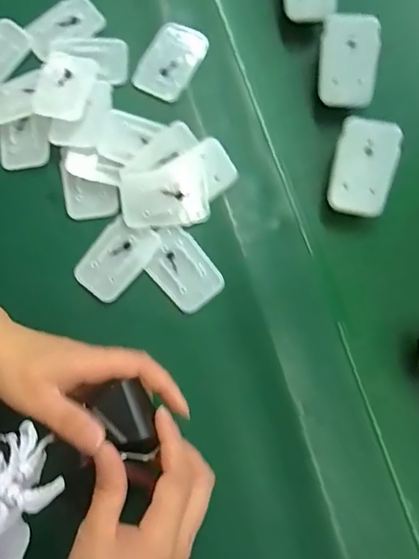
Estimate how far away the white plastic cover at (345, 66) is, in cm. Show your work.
Edge pixels: (353, 13), (345, 108)
True span ≈ 7.8 cm
Span in pixels = √((353 − 345)² + (108 − 13)²) = 95 px
Focal length ≈ 470 px
Depth = focal length × true span / span in pixels = 470 × 7.8 / 95 = 38.6 cm
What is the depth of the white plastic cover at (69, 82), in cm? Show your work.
Edge pixels: (73, 56), (55, 118)
True span ≈ 5.6 cm
Span in pixels = √((73 − 55)² + (118 − 56)²) = 65 px
Depth = focal length × true span / span in pixels = 470 × 5.6 / 65 = 40.5 cm
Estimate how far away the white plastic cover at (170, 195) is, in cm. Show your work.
Edge pixels: (119, 190), (208, 190)
True span ≈ 7.2 cm
Span in pixels = 208 − 119 = 89 px
Depth = focal length × true span / span in pixels = 470 × 7.2 / 89 = 38.0 cm
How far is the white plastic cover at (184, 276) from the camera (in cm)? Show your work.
Edge pixels: (156, 231), (213, 298)
True span ≈ 7.1 cm
Span in pixels = √((213 − 156)² + (298 − 231)²) = 88 px
Depth = focal length × true span / span in pixels = 470 × 7.1 / 88 = 37.9 cm
